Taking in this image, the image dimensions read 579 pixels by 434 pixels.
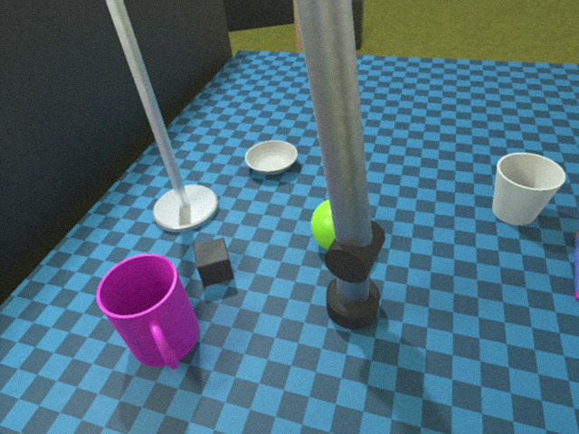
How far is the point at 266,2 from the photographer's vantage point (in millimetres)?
1733

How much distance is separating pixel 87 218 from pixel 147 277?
0.278 metres

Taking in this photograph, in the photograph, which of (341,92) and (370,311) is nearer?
(341,92)

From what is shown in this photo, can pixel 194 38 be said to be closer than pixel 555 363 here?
No

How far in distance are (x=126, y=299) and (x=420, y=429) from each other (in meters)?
0.373

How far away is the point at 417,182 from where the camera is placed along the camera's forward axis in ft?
2.345

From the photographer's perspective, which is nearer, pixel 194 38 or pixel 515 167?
pixel 515 167

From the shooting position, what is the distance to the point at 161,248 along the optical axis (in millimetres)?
647

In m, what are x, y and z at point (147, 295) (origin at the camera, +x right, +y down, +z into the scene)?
(-0.187, 0.103, 0.533)

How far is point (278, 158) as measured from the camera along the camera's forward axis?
0.792 meters

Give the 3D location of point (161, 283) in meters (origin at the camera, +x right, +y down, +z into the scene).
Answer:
(-0.166, 0.086, 0.524)

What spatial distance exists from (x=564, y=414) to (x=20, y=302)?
707 mm

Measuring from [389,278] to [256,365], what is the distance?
219mm

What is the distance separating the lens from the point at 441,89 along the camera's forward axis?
3.110 feet

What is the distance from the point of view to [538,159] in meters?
0.612

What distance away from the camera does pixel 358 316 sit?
49.3cm

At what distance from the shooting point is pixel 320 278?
0.578 m
